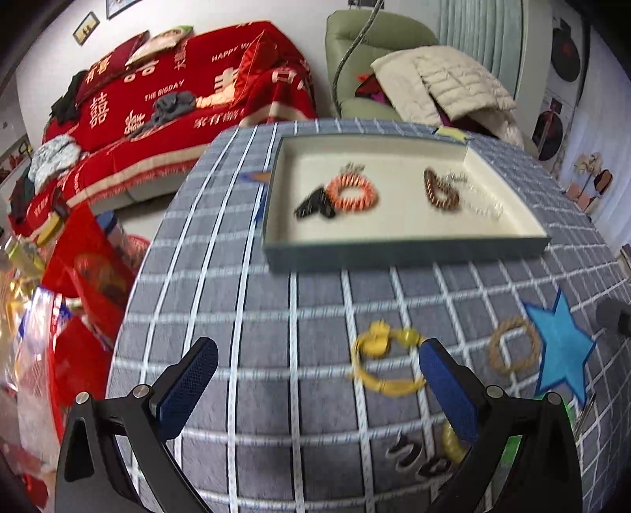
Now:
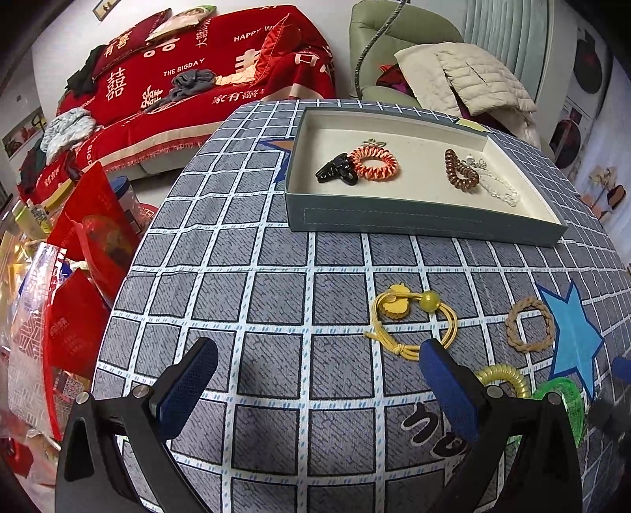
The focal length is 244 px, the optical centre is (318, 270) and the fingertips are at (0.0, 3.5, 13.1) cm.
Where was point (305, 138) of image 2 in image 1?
[282, 174]
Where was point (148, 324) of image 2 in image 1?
[148, 372]
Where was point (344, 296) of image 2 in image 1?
[326, 338]
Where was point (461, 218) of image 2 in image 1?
[440, 248]
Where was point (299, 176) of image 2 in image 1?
[277, 217]
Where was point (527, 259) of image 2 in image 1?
[511, 275]
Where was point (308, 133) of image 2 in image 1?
[285, 166]
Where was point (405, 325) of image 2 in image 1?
[386, 362]
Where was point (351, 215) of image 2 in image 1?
[329, 257]
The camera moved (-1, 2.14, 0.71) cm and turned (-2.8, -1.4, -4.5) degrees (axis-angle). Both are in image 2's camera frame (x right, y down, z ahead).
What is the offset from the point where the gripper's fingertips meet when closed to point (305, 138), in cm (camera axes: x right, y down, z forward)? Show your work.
Same point in image 1: (282, 174)
Lens distortion: too large to triangulate
Estimated depth ≈ 26.4 cm
Right of the camera ≈ -1.6 cm
Down from the camera ≈ -15.9 cm
From the fingertips = (right, down, depth) − fingertips = (-1.6, -15.9, 26.4) − (0.0, 3.5, 13.1) = (-1.6, -19.4, 13.3) cm
Between the fingers? no
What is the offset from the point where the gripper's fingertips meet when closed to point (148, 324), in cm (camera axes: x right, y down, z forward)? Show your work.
Same point in image 1: (148, 372)
Lens distortion: too large to triangulate
Estimated depth ≈ 13.7 cm
Right of the camera ≈ -11.9 cm
Down from the camera ≈ 3.8 cm
From the fingertips = (right, down, depth) − fingertips = (-11.9, 3.8, 13.7) − (0.0, 3.5, 13.1) = (-11.9, 0.3, 0.6) cm
Between the fingers? no
